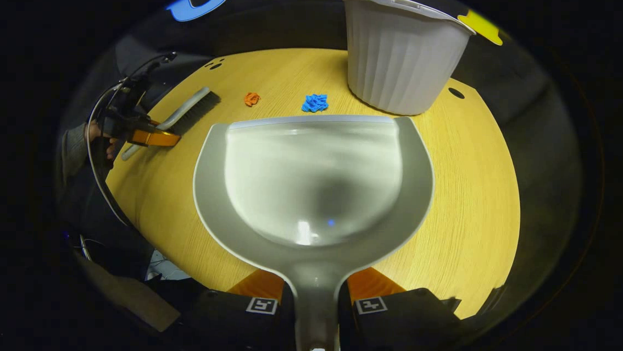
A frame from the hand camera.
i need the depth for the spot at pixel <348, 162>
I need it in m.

Close to 0.172 meters.

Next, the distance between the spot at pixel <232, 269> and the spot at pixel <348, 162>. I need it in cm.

About 21.0 centimeters apart.

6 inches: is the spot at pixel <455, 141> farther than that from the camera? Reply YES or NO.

YES

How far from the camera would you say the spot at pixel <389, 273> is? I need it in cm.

It's about 16.9 centimeters away.

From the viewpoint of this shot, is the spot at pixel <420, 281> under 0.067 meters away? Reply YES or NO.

NO

